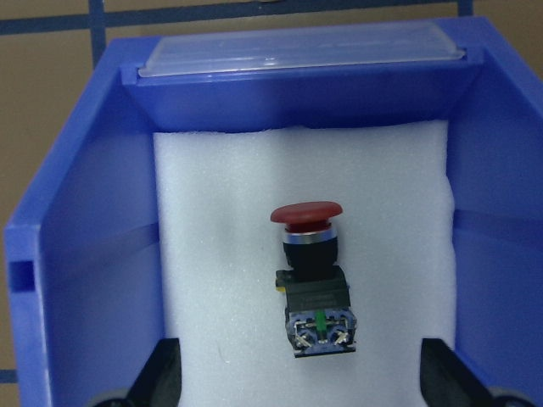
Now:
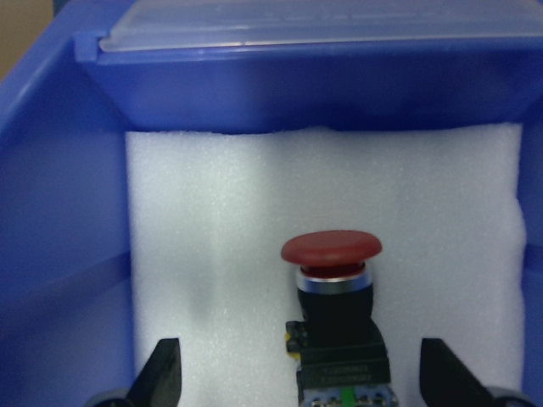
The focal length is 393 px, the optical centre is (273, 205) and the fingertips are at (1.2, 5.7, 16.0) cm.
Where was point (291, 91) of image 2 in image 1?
[274, 102]
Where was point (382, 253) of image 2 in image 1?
[344, 215]
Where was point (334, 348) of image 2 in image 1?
[309, 282]
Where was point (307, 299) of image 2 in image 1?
[289, 249]
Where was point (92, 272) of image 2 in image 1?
[131, 235]
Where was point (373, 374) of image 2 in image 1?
[338, 300]
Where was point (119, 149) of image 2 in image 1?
[149, 146]
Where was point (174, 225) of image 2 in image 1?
[191, 201]
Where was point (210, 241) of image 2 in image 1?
[218, 212]
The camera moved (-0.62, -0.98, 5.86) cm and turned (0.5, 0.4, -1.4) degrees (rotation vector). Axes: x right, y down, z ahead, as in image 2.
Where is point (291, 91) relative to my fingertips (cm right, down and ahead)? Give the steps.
Same point in image 1: (274, 102)
Lens distortion: small
Without the rotation = (274, 102) rotated by (-0.5, -0.4, 1.4) degrees = (274, 106)
Disparity in x = 274 - 291 = -17 px
Pixels from centre = 274 - 273 = 1 px
Depth = (focal length * move right - pixels from centre * move ahead) / disparity = (393 * (-0.62) - 1 * 5.86) / (-17) = (-243.66 - 5.86) / (-17) = -249.52 / (-17) = 14.7 cm
Right of the camera = (x - centre x) * depth / focal length = (291 - 273) * 14.7 / 393 = 0.7 cm
Down from the camera = (y - centre y) * depth / focal length = (91 - 205) * 14.7 / 393 = -4.3 cm
Offset = (right, down, depth) - fingertips = (0.7, -4.3, 14.7) - (1.2, 5.7, 16.0) = (-0.5, -10.0, -1.3) cm
Between the fingers? no
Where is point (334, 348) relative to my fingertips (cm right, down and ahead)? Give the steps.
Same point in image 1: (309, 282)
Lens distortion: small
Without the rotation = (309, 282) rotated by (-0.5, -0.4, 1.4) degrees = (304, 286)
Disparity in y = 286 - 348 = -62 px
Pixels from centre = 286 - 205 = 81 px
Depth = (focal length * move down - pixels from centre * move ahead) / disparity = (393 * (-0.98) - 81 * 5.86) / (-62) = (-385.14 - 474.66) / (-62) = -859.8 / (-62) = 13.9 cm
Right of the camera = (x - centre x) * depth / focal length = (334 - 273) * 13.9 / 393 = 2.2 cm
Down from the camera = (y - centre y) * depth / focal length = (348 - 205) * 13.9 / 393 = 5.1 cm
Offset = (right, down, depth) - fingertips = (2.2, 5.1, 13.9) - (1.2, 5.7, 16.0) = (1.0, -0.6, -2.1) cm
Between the fingers? yes
